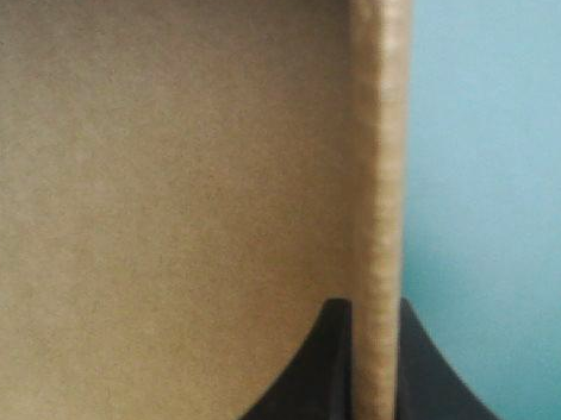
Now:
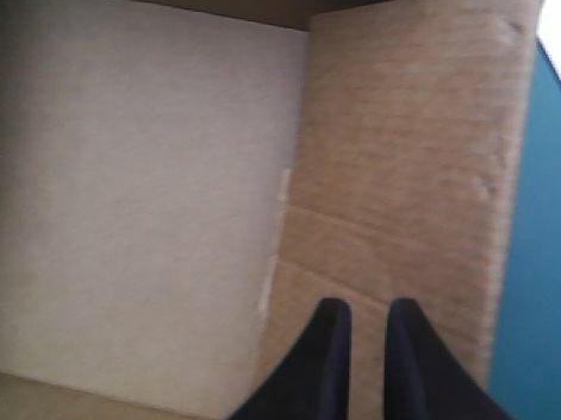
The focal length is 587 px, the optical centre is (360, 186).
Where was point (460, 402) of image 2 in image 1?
on the gripper
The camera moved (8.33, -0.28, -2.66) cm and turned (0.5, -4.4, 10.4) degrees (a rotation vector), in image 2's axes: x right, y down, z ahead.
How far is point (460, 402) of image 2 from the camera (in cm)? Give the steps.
Same point in image 1: it moves with the camera, so can't triangulate
Estimated depth ~ 8.1 cm
